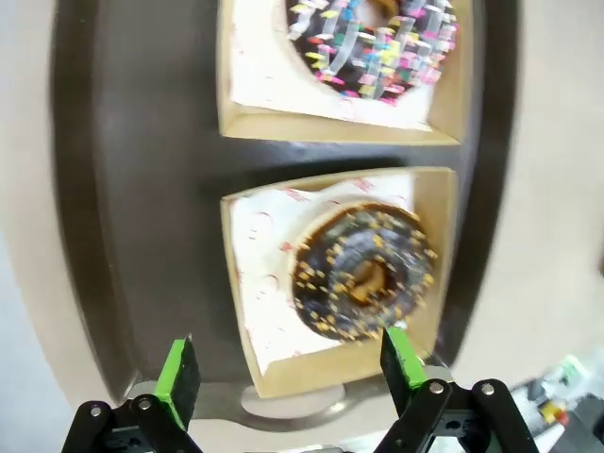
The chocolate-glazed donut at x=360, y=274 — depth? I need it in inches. 7.9 inches
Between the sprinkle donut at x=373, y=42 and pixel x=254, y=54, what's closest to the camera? the sprinkle donut at x=373, y=42
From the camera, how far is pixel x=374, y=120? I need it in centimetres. 18.8 centimetres
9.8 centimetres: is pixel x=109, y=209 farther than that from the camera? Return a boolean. true
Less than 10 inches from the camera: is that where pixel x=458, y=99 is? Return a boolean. true
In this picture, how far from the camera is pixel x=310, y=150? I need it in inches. 7.9 inches
